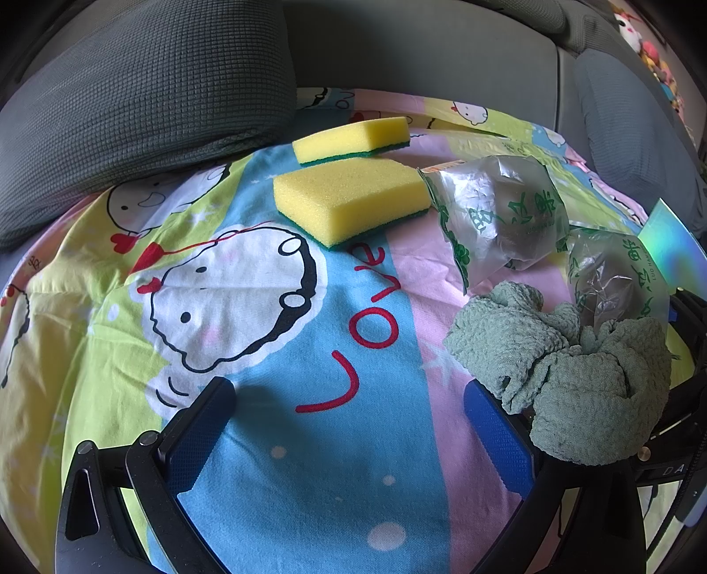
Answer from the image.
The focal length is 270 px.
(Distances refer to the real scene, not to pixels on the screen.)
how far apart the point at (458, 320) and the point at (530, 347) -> Roughly 3.5 centimeters.
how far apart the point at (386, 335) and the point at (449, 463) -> Roughly 6.2 centimeters.
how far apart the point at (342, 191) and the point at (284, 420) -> Roughly 11.5 centimeters.
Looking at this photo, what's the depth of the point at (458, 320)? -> Somewhere near 10.5 centimeters.
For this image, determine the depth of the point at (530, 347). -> Maybe 7.5 centimeters.
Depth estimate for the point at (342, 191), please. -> Its depth is about 13.8 centimeters.
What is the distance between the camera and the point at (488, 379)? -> It's about 8.3 centimeters away.
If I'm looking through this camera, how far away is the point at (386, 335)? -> Somewhere near 12.0 centimeters.
